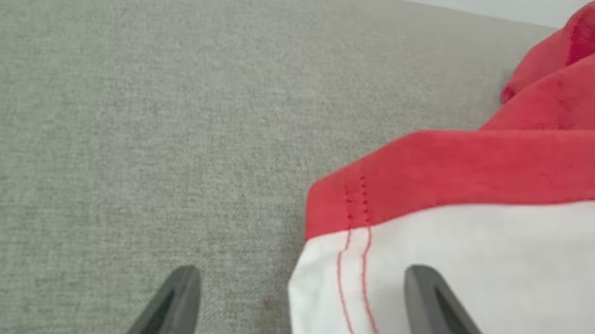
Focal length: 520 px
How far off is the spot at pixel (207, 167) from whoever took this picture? Approximately 159 millimeters.
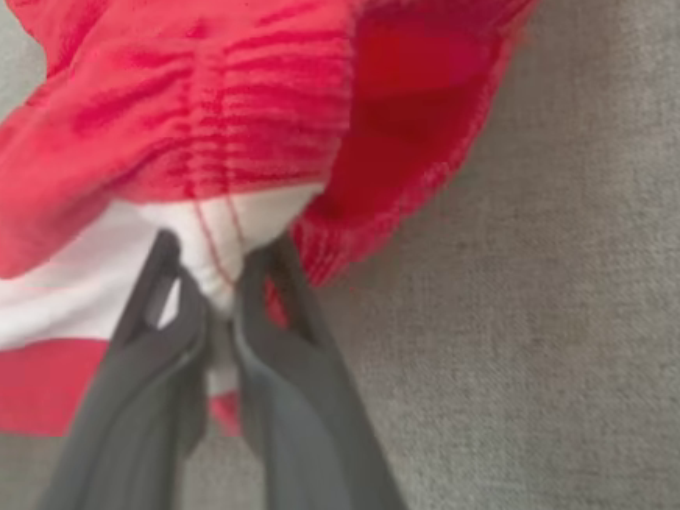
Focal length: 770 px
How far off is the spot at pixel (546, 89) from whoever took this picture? Approximately 146 millimeters.
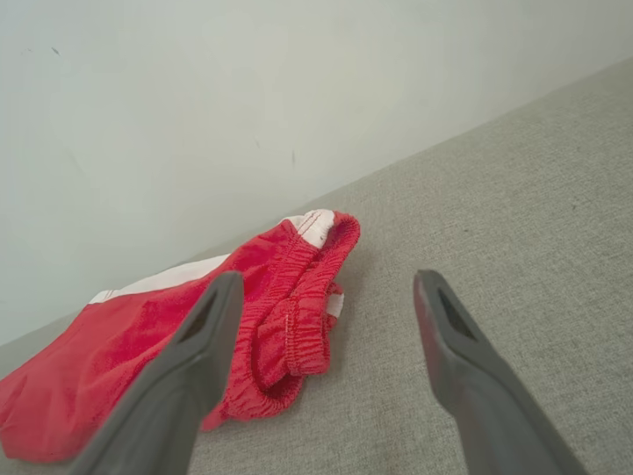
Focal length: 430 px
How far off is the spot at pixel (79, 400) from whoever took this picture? Approximately 238 millimeters.
